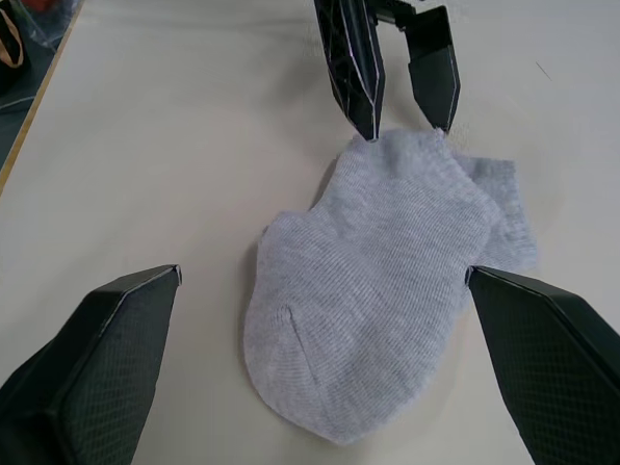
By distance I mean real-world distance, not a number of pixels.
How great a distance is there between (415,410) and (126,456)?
0.099m

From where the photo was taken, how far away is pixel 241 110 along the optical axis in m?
0.240

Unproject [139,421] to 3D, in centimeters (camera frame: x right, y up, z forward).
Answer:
(-3.3, -3.6, 7.6)

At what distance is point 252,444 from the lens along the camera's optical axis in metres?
0.125

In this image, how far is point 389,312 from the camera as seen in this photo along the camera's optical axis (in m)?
0.152

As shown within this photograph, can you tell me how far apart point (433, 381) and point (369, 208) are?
0.261 feet

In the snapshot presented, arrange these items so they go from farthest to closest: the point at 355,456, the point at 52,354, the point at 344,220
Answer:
the point at 344,220
the point at 355,456
the point at 52,354

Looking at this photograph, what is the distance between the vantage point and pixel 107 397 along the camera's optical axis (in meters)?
0.063

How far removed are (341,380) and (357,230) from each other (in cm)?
6.5

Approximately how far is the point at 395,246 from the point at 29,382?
140 mm

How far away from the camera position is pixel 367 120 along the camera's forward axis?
202 millimetres

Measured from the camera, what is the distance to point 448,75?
0.778ft

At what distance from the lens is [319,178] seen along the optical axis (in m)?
0.213

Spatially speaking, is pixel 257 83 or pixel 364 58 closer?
pixel 364 58

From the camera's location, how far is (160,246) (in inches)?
6.65

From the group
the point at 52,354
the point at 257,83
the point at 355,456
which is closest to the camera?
the point at 52,354

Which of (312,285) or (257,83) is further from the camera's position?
(257,83)

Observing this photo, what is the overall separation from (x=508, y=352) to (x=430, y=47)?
0.672ft

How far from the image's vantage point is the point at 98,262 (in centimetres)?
16.1

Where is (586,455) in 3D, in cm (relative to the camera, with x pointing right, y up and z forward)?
(4.2, -3.4, 6.1)

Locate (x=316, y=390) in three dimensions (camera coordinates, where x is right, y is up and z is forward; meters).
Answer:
(0.002, -0.054, 0.137)

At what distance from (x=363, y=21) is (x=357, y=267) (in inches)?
4.43

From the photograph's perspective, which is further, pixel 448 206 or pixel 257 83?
pixel 257 83
